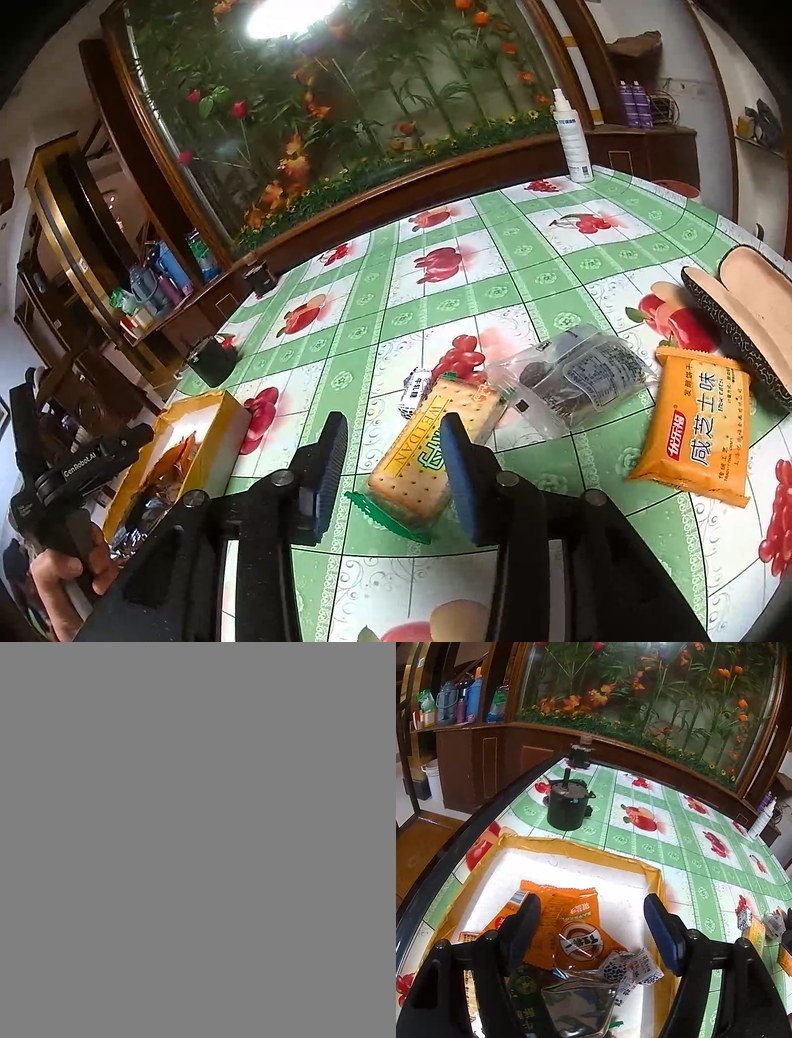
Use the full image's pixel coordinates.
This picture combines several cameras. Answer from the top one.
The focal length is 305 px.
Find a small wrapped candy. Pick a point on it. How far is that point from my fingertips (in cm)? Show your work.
Where the fingertips would meet: pixel (393, 424), depth: about 12.9 cm
Small wrapped candy: pixel (414, 391), depth: about 20.2 cm
Ahead = object depth - fingertip depth = 20.2 - 12.9 = 7.3 cm
Right of the fingertips: about 1.5 cm
Down from the fingertips: about -0.3 cm
Distance = sqrt(ahead^2 + right^2 + down^2) = sqrt(7.3^2 + 1.5^2 + (-0.3)^2) = 7.5 cm
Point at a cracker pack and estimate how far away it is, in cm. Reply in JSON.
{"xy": [430, 460], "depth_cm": 16.0}
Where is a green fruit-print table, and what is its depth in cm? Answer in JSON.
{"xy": [520, 276], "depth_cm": 28.5}
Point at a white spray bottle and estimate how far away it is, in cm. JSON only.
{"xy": [572, 138], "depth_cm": 35.6}
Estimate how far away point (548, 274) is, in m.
0.268
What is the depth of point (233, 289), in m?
1.402
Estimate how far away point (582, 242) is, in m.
0.278
